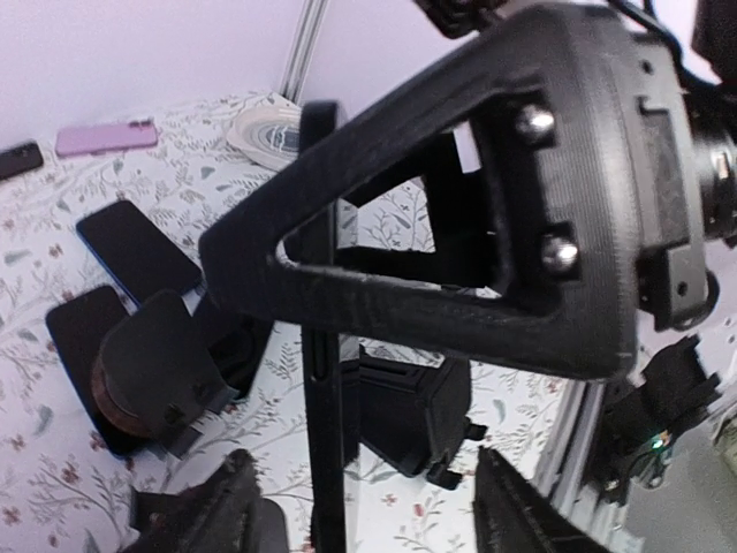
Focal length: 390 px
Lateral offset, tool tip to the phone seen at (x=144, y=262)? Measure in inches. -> 8.1 inches left.
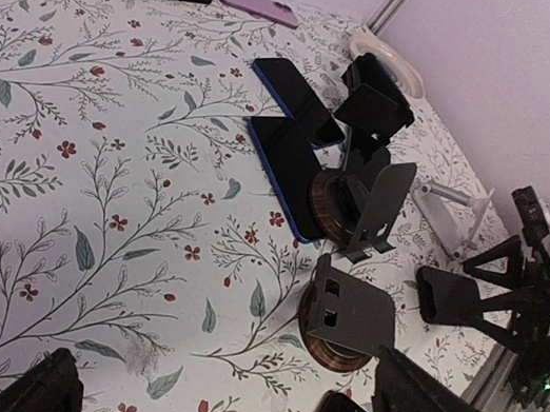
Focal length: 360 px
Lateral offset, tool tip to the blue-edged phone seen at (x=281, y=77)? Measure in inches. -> 2.8 inches right.
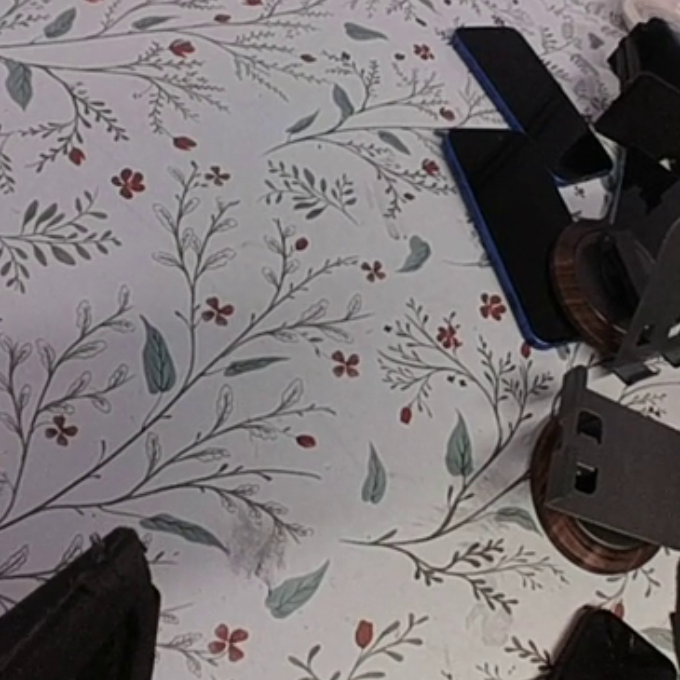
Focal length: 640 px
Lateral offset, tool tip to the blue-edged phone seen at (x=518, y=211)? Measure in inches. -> 2.5 inches right.
